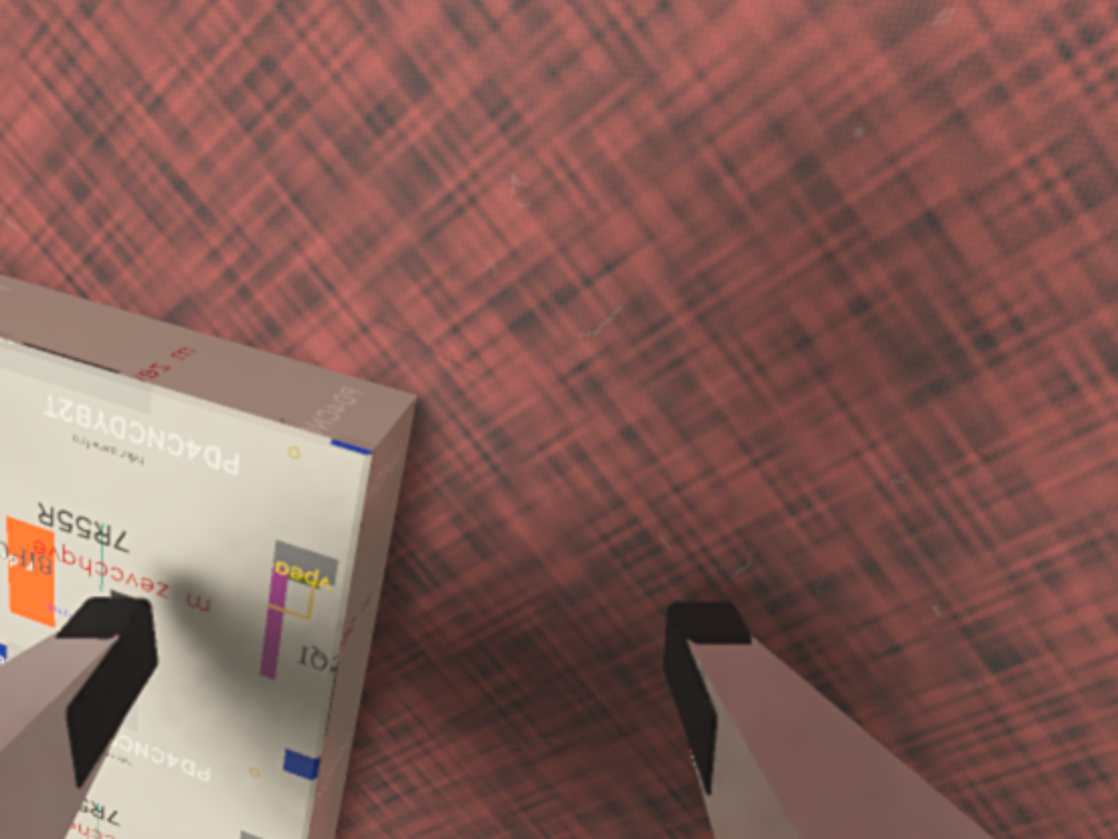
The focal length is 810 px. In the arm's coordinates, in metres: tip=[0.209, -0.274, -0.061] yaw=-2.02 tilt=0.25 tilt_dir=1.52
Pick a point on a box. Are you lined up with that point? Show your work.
Box: pixel (104, 488)
Where the gripper would land: (457, 533)
Offset right in the image ≈ -0.049 m
Offset up in the image ≈ 0.014 m
Image right, in the arm's axes = (cos(yaw), sin(yaw)) = (cos(-2.02), sin(-2.02)) = (-0.434, -0.901)
Image up, in the arm's axes = (-sin(yaw), cos(yaw)) = (0.901, -0.434)
Move = offset right * image right + offset up * image up = -0.049 * (-0.434, -0.901) + 0.014 * (0.901, -0.434) = (0.034, 0.038) m
New position = tip + move = (0.209, -0.274) + (0.034, 0.038) = (0.243, -0.236) m
Distance to move = sqrt(0.034^2 + 0.038^2) = 0.051 m
Lined up (within 0.02 m)? 0.051 >= 0.02, so no
